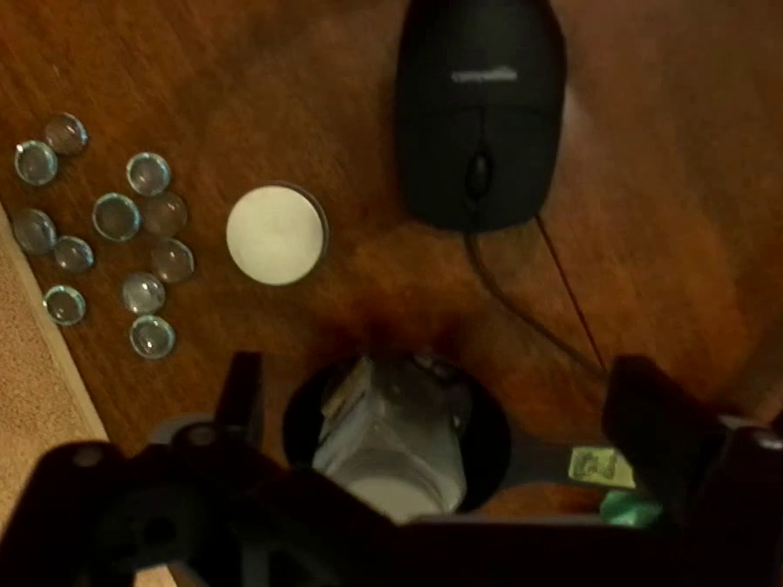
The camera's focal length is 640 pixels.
How wide is the lid, for grasping purposes?
4.5 cm
Looking at this photo, is the lid or the black mouse farther from where the picture was taken?
The lid
Distance of the small black bowl from the lens?
26.8 cm
